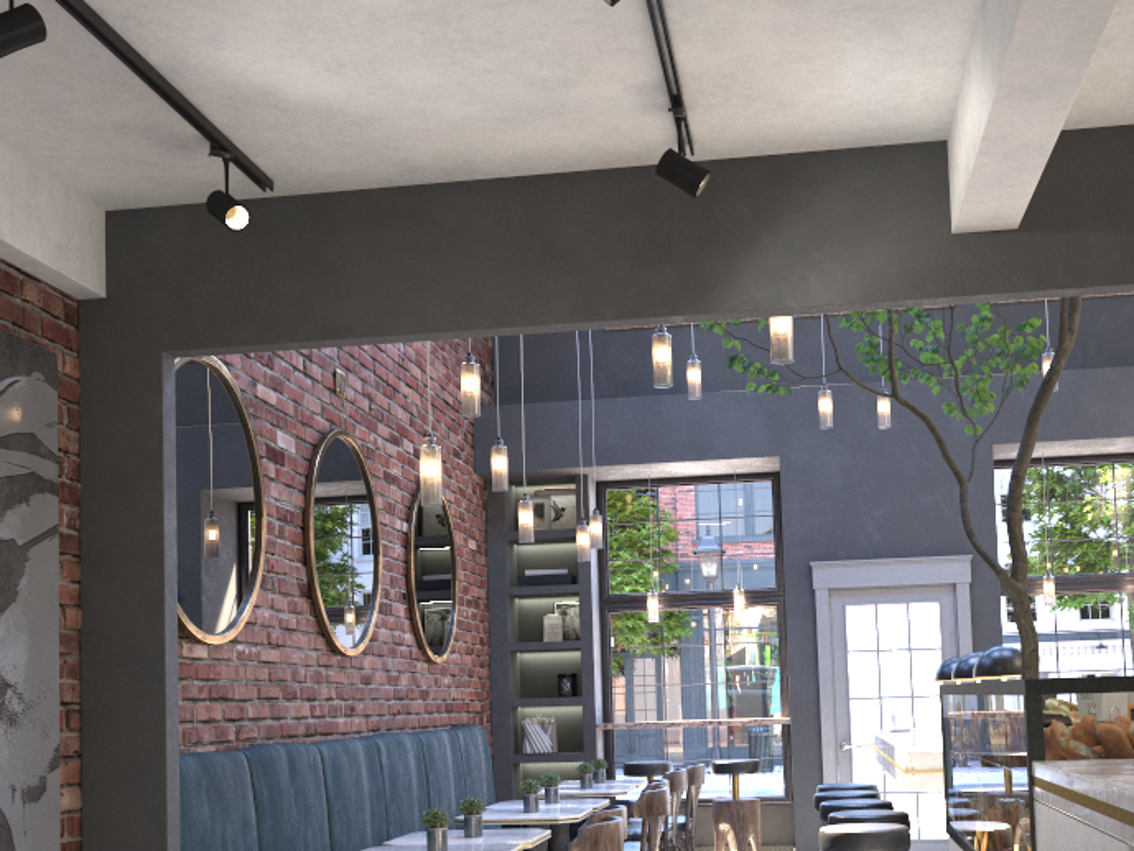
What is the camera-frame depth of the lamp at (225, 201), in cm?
437.9
